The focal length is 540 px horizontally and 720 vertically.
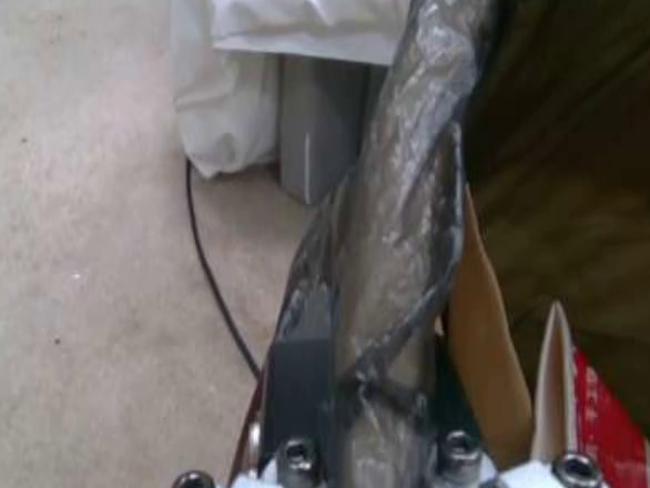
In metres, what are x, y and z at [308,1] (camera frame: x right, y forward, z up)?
(-0.017, 0.558, 0.180)

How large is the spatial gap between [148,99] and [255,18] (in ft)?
1.279

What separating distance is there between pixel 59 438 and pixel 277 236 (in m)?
0.321

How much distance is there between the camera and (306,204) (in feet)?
2.478

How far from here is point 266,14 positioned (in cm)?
56.4

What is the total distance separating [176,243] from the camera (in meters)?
0.679

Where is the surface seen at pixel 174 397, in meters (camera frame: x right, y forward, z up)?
(-0.151, 0.532, -0.116)

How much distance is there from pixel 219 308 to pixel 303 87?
0.228m

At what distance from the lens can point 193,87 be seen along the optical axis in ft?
2.208

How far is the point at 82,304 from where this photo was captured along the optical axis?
0.594 meters

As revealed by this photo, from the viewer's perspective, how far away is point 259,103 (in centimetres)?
69.4

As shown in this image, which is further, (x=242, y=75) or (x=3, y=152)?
(x=3, y=152)

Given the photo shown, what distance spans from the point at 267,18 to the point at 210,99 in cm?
13.8

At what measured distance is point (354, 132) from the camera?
77.8 cm

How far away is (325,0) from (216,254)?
0.260m

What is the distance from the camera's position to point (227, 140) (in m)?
0.709

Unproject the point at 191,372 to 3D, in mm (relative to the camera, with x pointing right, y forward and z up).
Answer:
(-139, 556, -100)

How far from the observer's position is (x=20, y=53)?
0.936 m

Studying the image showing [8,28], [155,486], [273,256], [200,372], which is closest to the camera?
[155,486]

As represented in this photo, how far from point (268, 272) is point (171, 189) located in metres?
0.185

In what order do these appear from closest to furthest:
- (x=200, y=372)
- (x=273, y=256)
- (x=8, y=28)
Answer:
(x=200, y=372)
(x=273, y=256)
(x=8, y=28)

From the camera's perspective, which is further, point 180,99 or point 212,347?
point 180,99

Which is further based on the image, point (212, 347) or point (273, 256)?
point (273, 256)
